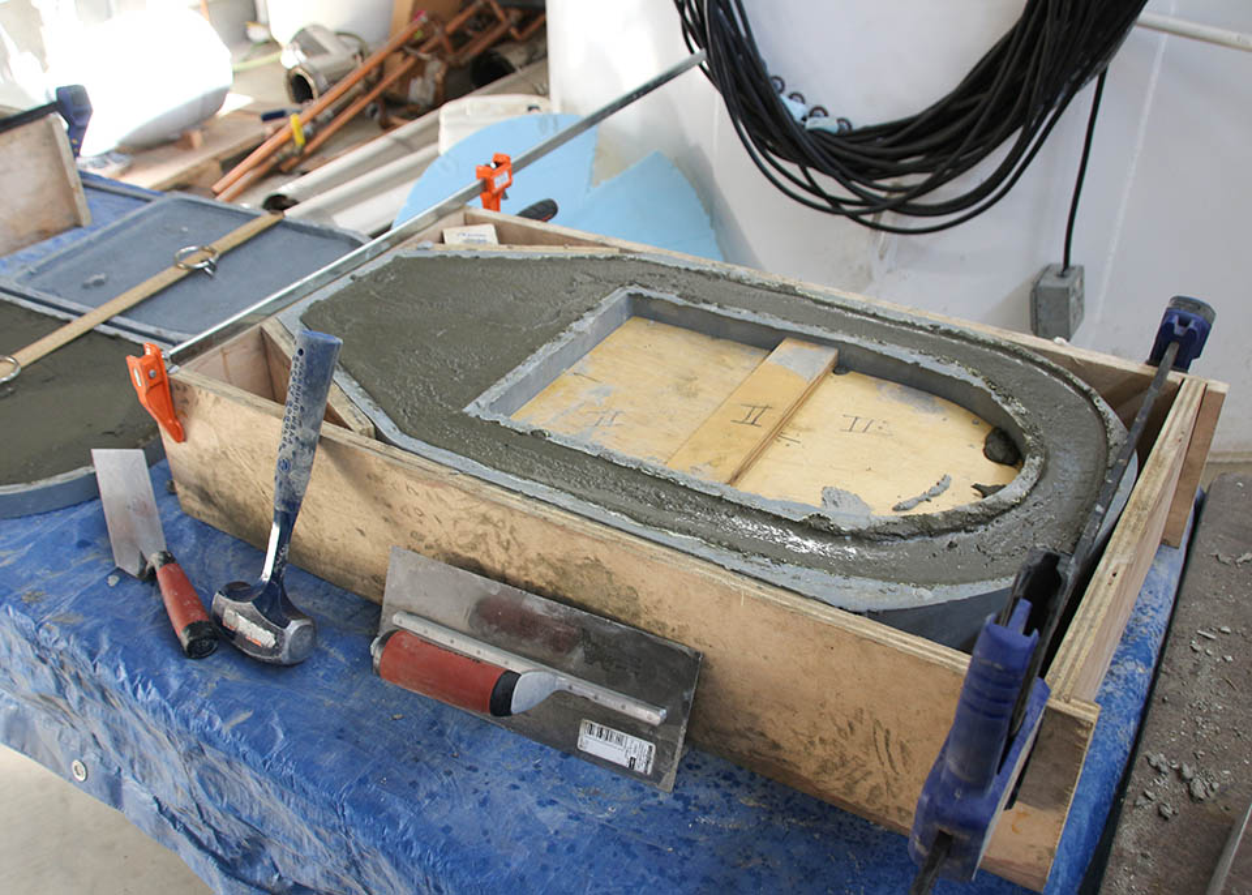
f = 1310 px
Determine whether the long metal rod @ (408, 226) or the wooden handled trowel @ (536, 667) is closer to the camera. -> The wooden handled trowel.
The copper pipe @ (317, 107) is how far from the camera (m)? -> 3.16 m.
What's the camera's distance to the sledge hammer @ (294, 471) (m)? -> 1.07 m.
What depth does the camera see the spot at (719, 137) at (m)? -> 2.08 m.
The spot at (1143, 67) or the spot at (894, 726): which one is nearer the camera? -> The spot at (894, 726).
distance from camera to the spot at (571, 698) (m)? -> 1.03 m.
I'm wondering how far the copper pipe @ (317, 107) is from the wooden handled trowel @ (536, 667). Give it in m. -> 2.45 m.
